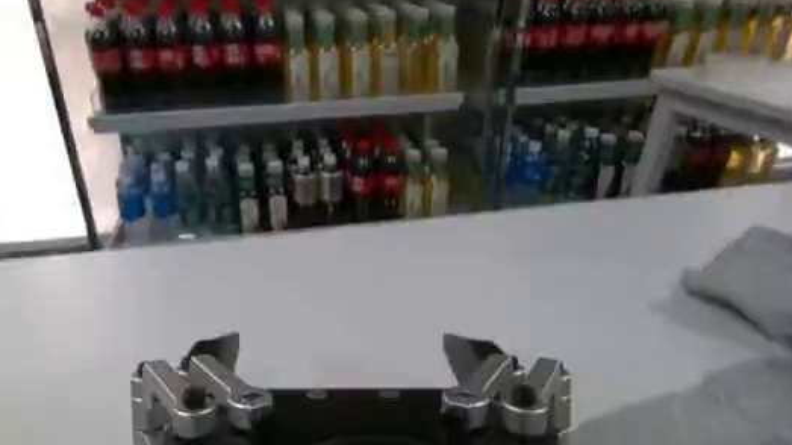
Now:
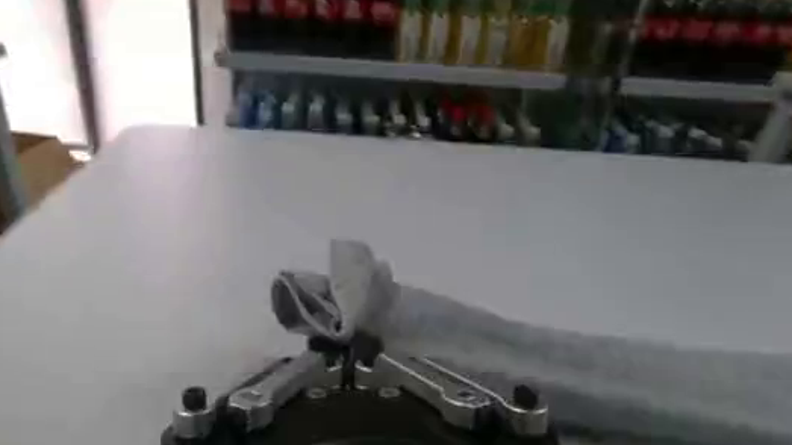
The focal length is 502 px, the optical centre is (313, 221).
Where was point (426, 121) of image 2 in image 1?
[332, 159]
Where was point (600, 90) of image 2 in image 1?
[496, 102]
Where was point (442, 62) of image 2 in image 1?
[338, 97]
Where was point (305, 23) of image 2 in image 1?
[184, 75]
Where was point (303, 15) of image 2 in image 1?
[181, 67]
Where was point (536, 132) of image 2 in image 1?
[443, 153]
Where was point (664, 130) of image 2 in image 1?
[561, 133]
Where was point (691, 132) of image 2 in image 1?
[586, 132]
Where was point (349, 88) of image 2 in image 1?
[247, 133]
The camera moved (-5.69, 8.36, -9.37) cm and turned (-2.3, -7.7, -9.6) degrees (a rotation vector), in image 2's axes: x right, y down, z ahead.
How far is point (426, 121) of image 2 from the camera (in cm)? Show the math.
Match in image 1: (332, 159)
Lens distortion: small
With the camera's turn undone = (332, 159) rotated by (2.3, 7.7, 9.6) degrees = (412, 147)
Disparity in y = 147 - 121 = 26 px
Pixels from centre = 147 - 221 = -74 px
Depth = (focal length * move down - pixels from centre * move ahead) / disparity = (502 * 8.36 - (-74) * (-9.37)) / 26 = (4196.72 - 693.38) / 26 = 3503.34 / 26 = 134.7 cm
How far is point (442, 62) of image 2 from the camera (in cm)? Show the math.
Match in image 1: (338, 97)
Lens distortion: small
With the camera's turn undone = (338, 97) rotated by (2.3, 7.7, 9.6) degrees = (430, 85)
Disparity in y = 85 - 62 = 23 px
Pixels from centre = 85 - 221 = -136 px
Depth = (focal length * move down - pixels from centre * move ahead) / disparity = (502 * 8.36 - (-136) * (-9.37)) / 23 = (4196.72 - 1274.32) / 23 = 2922.4 / 23 = 127.1 cm
